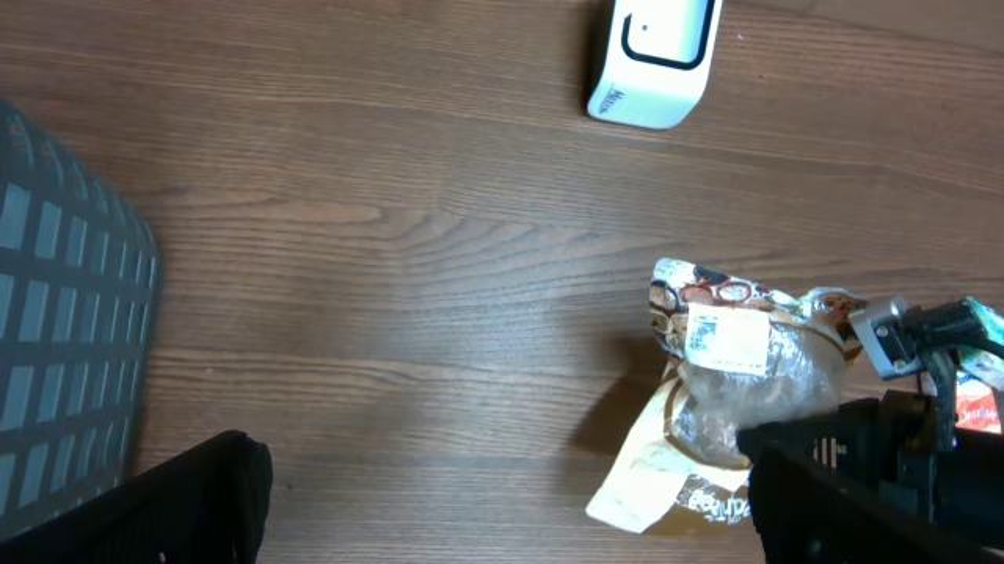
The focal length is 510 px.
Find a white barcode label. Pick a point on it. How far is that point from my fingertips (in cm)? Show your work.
Where the fingertips would meet: at (499, 464), depth ~ 9.5 cm
White barcode label: at (727, 329), depth ~ 31.1 cm
Ahead = object depth - fingertip depth = 31.1 - 9.5 = 21.6 cm
Right of the fingertips ~ 13.7 cm
Down from the fingertips ~ -0.6 cm
Straight-line distance = sqrt(ahead**2 + right**2 + down**2) = sqrt(21.6**2 + 13.7**2 + (-0.6)**2) = 25.6 cm
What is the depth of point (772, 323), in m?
0.31
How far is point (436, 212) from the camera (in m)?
0.43
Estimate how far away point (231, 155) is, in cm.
40.3
